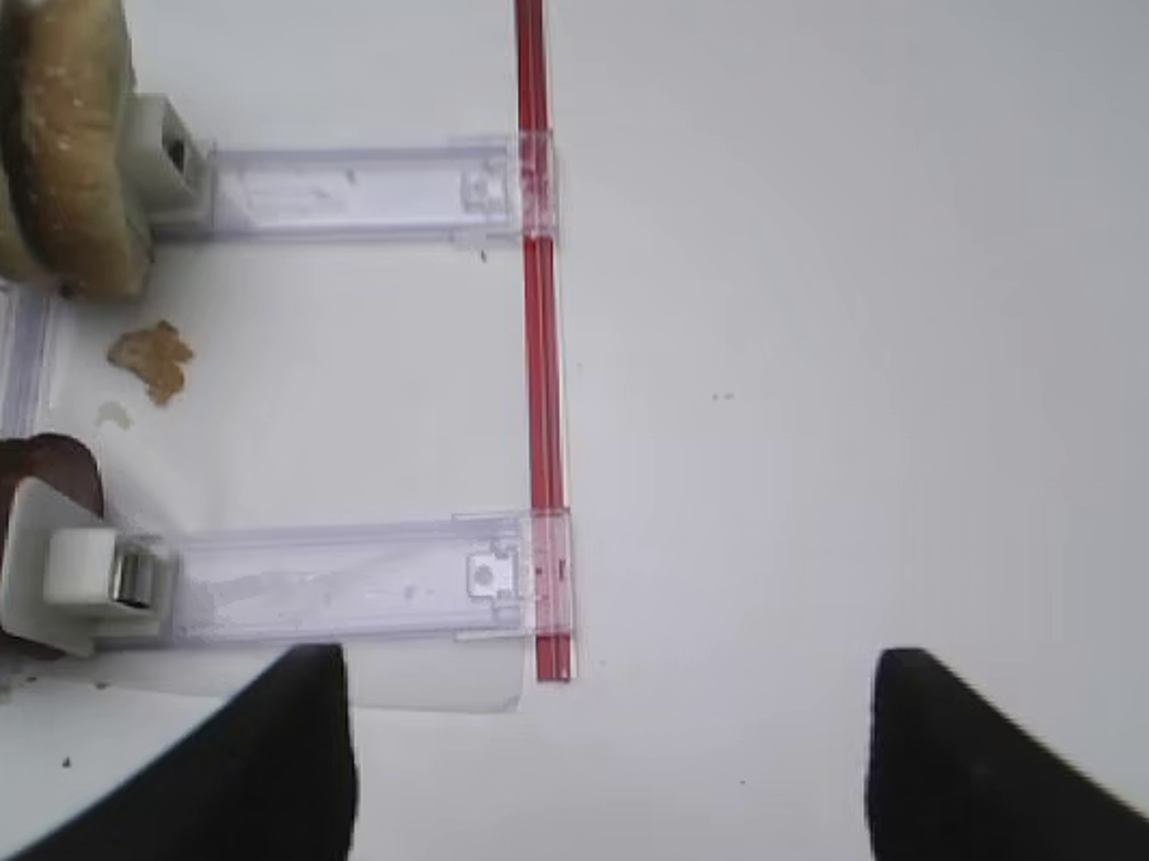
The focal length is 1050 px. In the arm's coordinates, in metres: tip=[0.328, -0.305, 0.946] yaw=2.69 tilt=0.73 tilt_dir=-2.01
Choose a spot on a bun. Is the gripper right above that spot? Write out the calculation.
Bun: pixel (91, 227)
Where the gripper would land: (616, 785)
Gap right in the image ≈ -0.143 m
Gap up in the image ≈ 0.144 m
Image right, in the arm's axes = (cos(yaw), sin(yaw)) = (cos(2.69), sin(2.69)) = (-0.900, 0.436)
Image up, in the arm's axes = (-sin(yaw), cos(yaw)) = (-0.436, -0.900)
Move = gap right × image right + gap up × image up = -0.143 × (-0.900, 0.436) + 0.144 × (-0.436, -0.900) = (0.066, -0.192) m
Goal = tip + move = (0.328, -0.305) + (0.066, -0.192) = (0.394, -0.497) m
Length of the move = √(0.066² + (-0.192)²) = 0.203 m
Lined up (within 0.02 m)? 0.203 ≥ 0.02, so no
